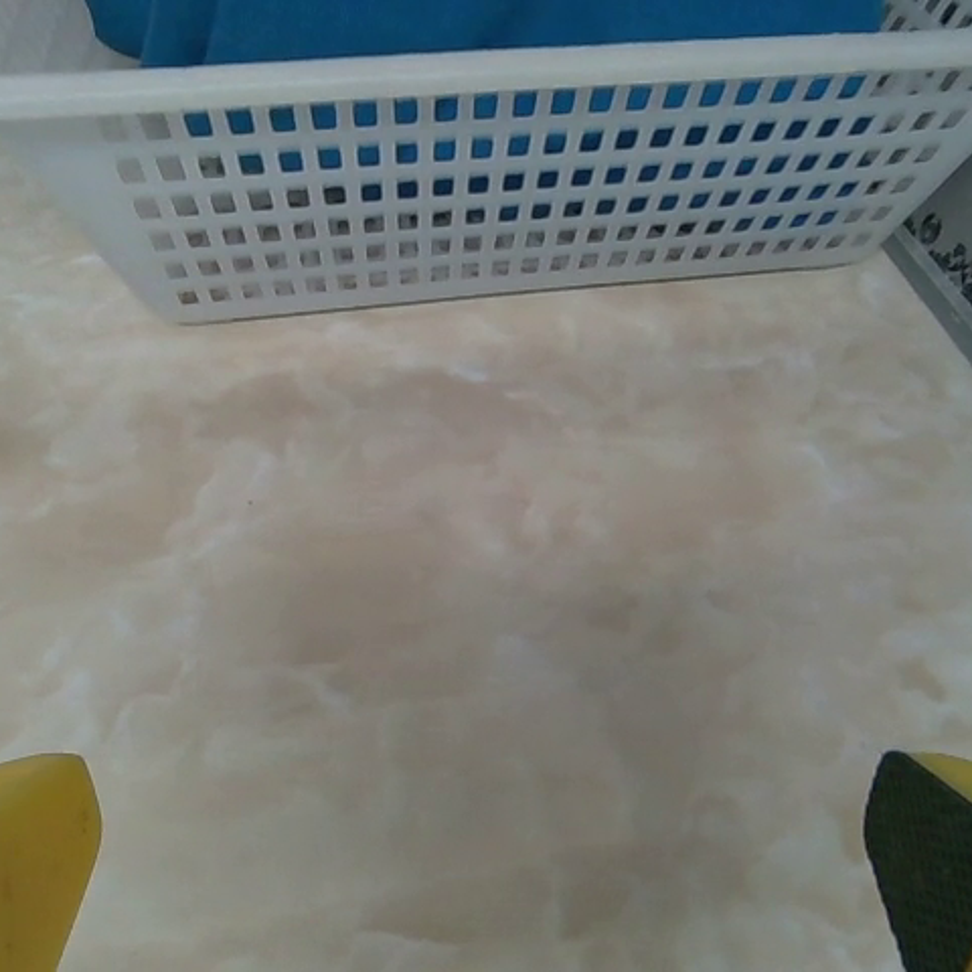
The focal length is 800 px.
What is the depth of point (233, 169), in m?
0.21
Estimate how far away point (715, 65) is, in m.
0.20
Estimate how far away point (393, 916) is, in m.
0.17
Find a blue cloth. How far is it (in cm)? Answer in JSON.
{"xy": [156, 31], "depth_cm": 24.0}
